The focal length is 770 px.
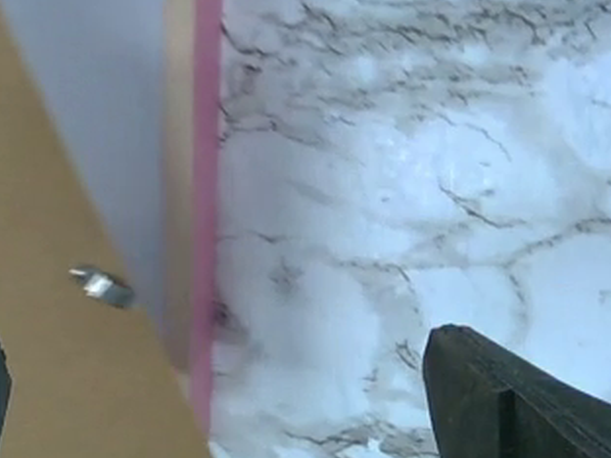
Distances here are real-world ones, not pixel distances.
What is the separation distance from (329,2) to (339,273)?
0.108 meters

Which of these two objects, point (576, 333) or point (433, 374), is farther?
point (576, 333)

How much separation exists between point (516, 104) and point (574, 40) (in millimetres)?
28

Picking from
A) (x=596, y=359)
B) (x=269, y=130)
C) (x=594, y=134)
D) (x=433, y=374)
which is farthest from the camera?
(x=269, y=130)

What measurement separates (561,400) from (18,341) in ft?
0.622

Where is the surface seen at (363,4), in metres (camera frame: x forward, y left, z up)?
(0.281, -0.020, 0.081)

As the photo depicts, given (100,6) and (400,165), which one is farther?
(100,6)

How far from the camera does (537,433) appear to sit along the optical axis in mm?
97

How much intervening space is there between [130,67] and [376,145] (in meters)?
0.117

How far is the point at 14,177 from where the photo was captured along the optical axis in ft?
0.725

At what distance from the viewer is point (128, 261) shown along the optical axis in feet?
1.196

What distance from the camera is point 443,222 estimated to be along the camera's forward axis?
0.295m

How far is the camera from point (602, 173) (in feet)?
0.869

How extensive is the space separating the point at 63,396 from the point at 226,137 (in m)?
0.126

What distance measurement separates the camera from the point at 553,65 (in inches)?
10.25

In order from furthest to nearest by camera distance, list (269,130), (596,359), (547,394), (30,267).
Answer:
(269,130) > (596,359) > (30,267) > (547,394)

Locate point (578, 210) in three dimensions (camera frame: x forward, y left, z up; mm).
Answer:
(272, -93, 6)

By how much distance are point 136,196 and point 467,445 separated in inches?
10.06

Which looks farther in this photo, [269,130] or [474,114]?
[269,130]

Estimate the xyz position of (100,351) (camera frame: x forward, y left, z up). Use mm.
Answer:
(260, 71, -42)

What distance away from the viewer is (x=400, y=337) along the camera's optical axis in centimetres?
31.9

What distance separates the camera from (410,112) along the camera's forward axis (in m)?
0.286

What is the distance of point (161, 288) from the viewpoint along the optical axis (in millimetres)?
359
